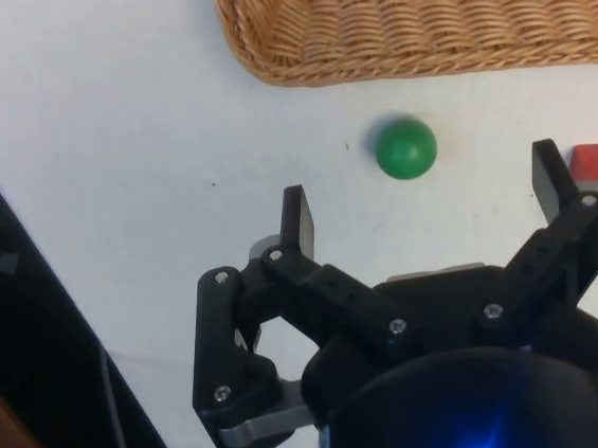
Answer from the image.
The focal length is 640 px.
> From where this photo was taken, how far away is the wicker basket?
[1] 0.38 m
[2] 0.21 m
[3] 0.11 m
[1]
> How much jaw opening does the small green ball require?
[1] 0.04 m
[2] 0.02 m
[1]
